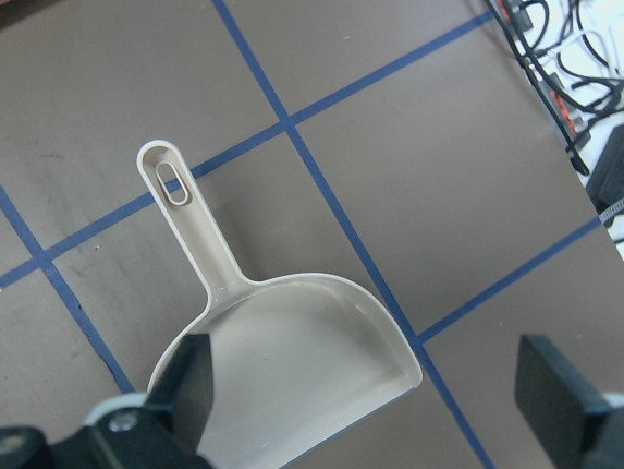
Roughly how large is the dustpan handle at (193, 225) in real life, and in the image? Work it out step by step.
Physical size ≈ 14.3 cm
Endpoints: (150, 141), (231, 297)
Size in the image = √((231 - 150)² + (297 - 141)²) = 176 px
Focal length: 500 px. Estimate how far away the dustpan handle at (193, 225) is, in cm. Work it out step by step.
Depth = focal length · physical size / size in the image = 500 · 14.3 / 176 = 40.6 cm
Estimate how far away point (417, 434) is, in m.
0.466
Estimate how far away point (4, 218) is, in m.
0.413
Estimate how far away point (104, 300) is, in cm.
42.3
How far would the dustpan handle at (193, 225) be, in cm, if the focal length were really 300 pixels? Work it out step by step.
Depth = focal length · physical size / size in the image = 300 · 14.3 / 176 = 24.4 cm
